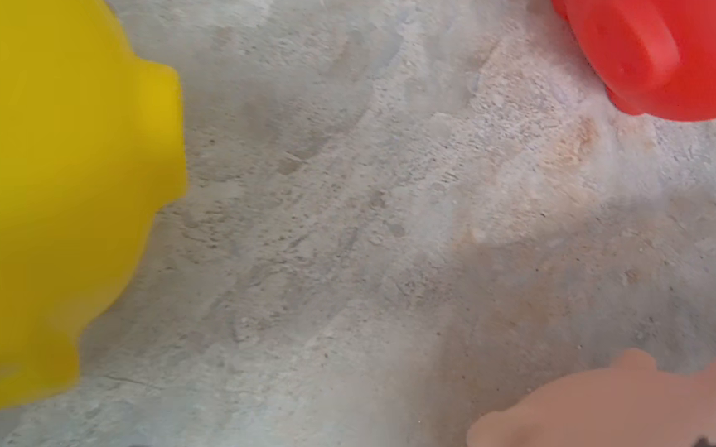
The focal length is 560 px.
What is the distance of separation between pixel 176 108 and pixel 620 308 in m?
0.185

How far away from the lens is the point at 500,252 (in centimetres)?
21.3

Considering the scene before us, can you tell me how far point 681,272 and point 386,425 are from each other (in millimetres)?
143

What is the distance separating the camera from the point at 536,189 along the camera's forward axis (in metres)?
0.219

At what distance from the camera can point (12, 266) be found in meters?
0.113

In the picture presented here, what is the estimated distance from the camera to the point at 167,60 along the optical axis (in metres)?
0.190

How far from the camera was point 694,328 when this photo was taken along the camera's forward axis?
23.2cm

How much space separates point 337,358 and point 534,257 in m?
0.084

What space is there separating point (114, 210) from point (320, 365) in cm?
9.3

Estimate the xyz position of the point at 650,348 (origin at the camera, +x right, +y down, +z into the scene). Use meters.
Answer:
(0.122, 0.048, 0.225)

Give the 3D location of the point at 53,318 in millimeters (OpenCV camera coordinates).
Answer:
(-60, 17, 126)

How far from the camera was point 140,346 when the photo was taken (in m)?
0.182

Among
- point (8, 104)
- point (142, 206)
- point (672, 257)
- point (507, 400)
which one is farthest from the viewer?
point (672, 257)

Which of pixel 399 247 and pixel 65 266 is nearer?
pixel 65 266

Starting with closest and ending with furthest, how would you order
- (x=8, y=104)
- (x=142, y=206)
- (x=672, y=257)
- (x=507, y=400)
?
1. (x=8, y=104)
2. (x=142, y=206)
3. (x=507, y=400)
4. (x=672, y=257)

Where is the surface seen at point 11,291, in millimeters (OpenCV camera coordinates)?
(-63, 11, 115)

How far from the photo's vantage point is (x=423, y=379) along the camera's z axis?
20.2 centimetres

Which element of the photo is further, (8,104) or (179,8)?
(179,8)

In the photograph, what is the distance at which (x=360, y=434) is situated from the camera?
7.70 inches

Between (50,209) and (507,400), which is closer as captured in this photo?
(50,209)

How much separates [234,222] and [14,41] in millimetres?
93

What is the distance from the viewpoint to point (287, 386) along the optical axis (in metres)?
0.192

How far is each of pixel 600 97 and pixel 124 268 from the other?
195 mm
